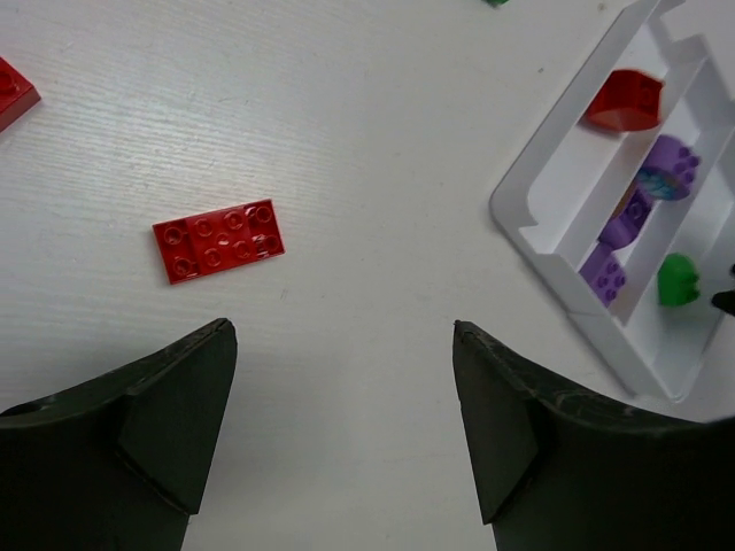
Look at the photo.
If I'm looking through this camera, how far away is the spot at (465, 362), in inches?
I'd estimate 5.1 in.

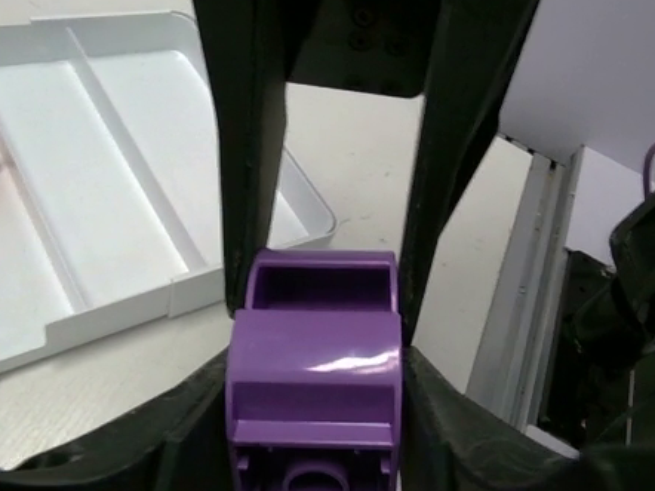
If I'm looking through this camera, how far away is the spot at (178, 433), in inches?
I'd estimate 3.5 in.

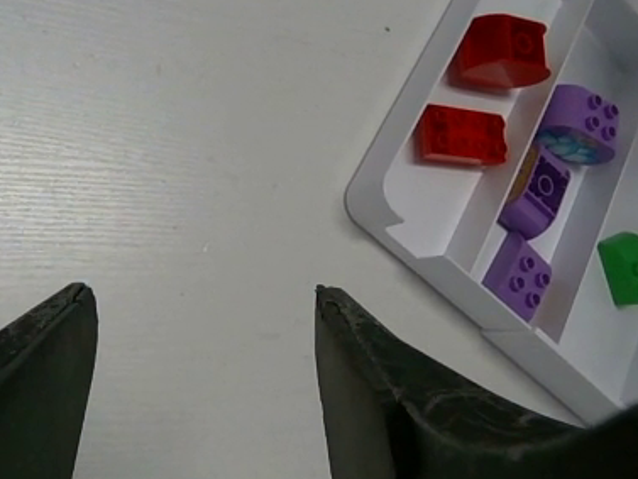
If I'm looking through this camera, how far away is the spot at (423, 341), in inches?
I'd estimate 16.5 in.

